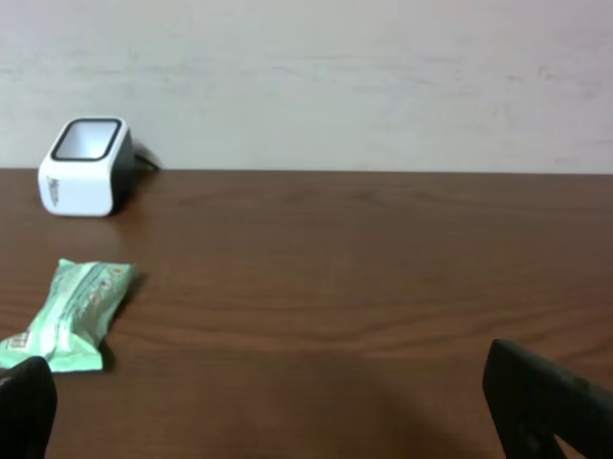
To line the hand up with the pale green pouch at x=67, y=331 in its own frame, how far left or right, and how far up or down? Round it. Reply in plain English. The sideways and vertical offset from the gripper's axis to the pale green pouch at x=67, y=331 is 5 inches to the left and 4 inches down.
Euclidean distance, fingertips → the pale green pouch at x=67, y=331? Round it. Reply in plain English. From the end effector fingertips to the pale green pouch at x=67, y=331 it is 9 inches.
